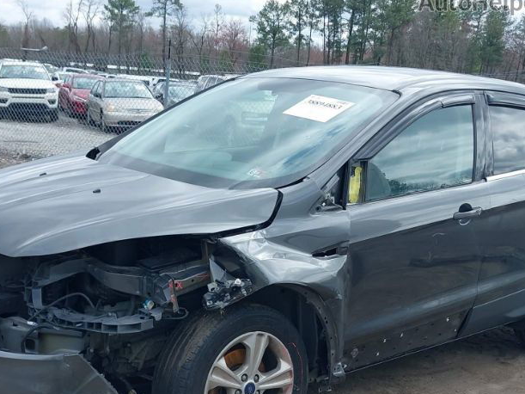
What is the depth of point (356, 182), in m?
3.953
